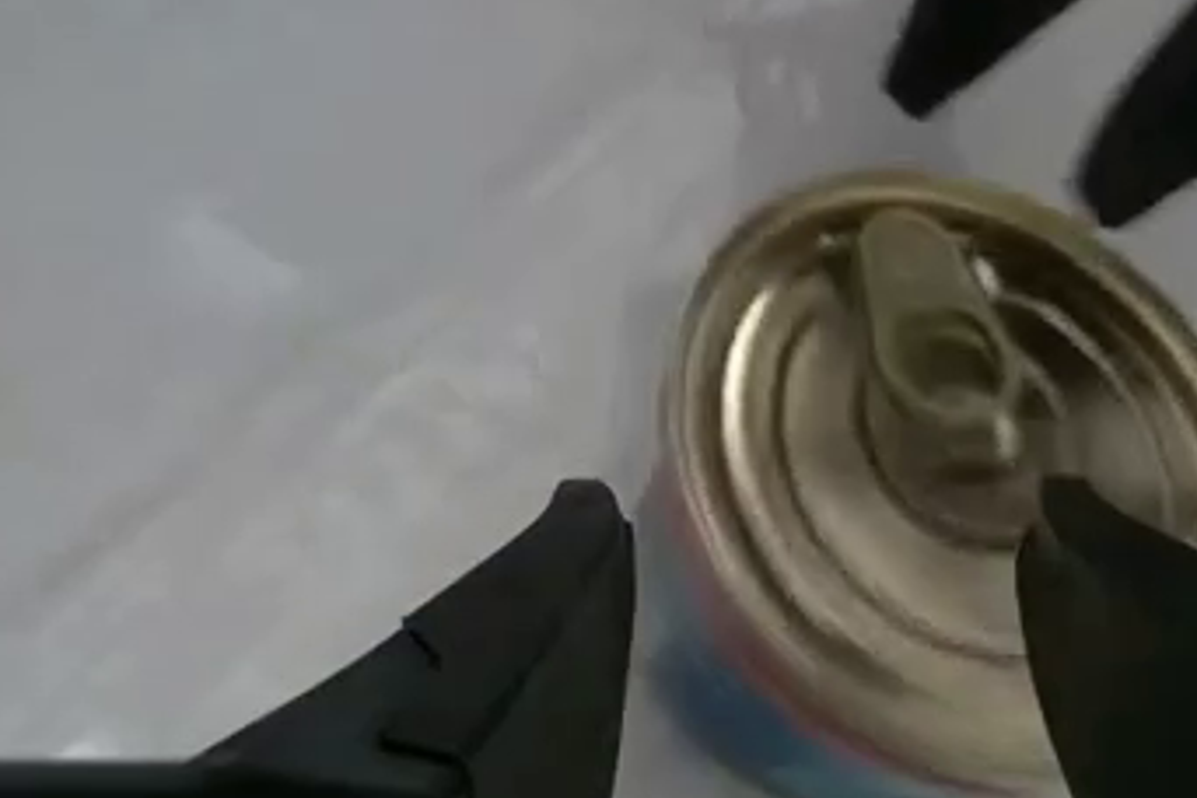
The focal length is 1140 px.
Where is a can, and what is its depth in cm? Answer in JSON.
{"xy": [922, 285], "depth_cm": 14.7}
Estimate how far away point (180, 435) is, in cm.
16.6
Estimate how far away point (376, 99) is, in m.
0.212
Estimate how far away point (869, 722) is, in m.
0.120
